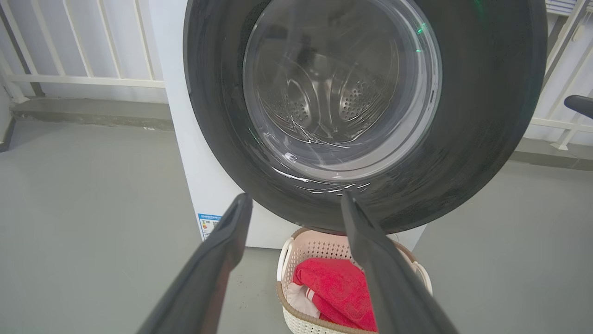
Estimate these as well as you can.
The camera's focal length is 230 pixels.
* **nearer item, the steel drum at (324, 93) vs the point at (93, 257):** steel drum at (324, 93)
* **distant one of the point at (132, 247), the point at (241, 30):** point at (132, 247)
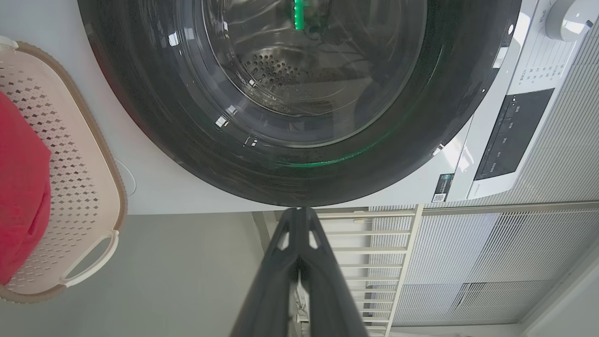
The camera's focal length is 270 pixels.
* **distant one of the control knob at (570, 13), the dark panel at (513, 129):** dark panel
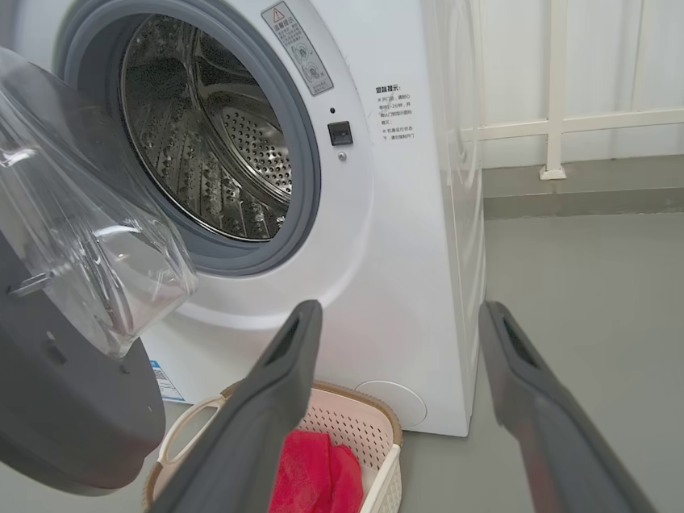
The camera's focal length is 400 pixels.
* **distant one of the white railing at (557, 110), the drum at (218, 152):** white railing
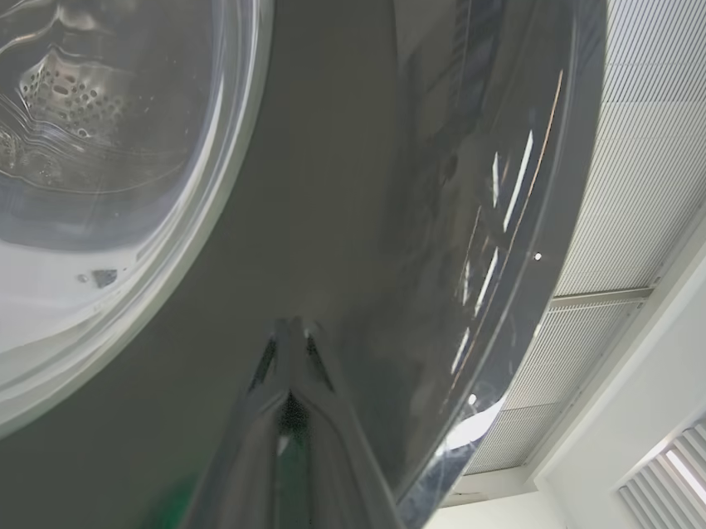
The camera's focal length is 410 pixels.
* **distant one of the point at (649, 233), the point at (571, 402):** point at (571, 402)
